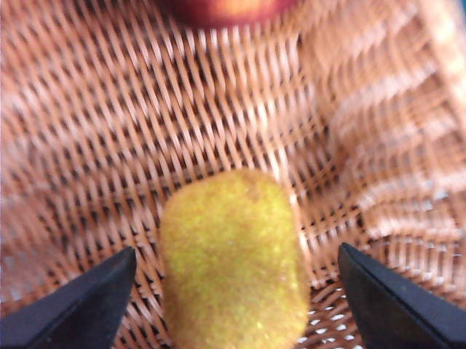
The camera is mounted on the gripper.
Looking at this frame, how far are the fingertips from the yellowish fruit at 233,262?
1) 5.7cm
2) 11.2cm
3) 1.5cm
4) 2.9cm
3) 1.5cm

